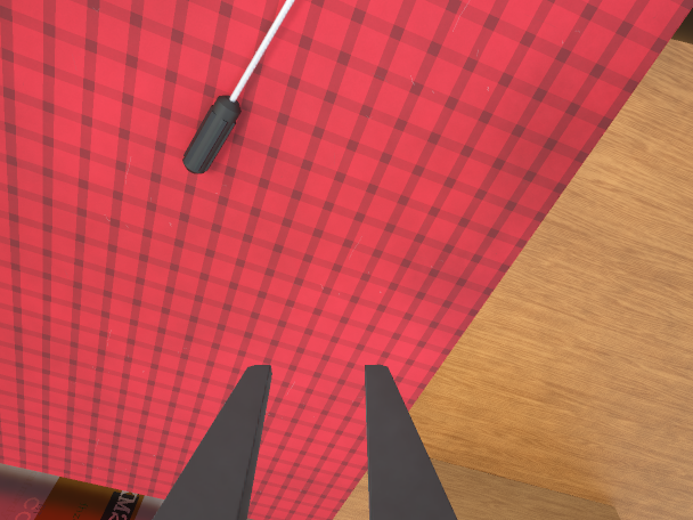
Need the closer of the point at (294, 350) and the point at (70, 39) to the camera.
Pretty sure it's the point at (70, 39).
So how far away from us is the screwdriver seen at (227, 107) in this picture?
Its depth is about 10.0 inches.
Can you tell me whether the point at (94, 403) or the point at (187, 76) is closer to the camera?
Closer: the point at (187, 76)
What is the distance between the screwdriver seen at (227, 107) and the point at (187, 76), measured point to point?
~1.3 inches
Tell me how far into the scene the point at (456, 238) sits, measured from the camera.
Estimated at 12.3 inches.
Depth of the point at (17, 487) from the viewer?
The point at (17, 487) sits about 19.6 inches away.
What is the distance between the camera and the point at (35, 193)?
Maybe 12.0 inches.
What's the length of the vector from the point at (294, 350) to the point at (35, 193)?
That's roughly 8.5 inches.
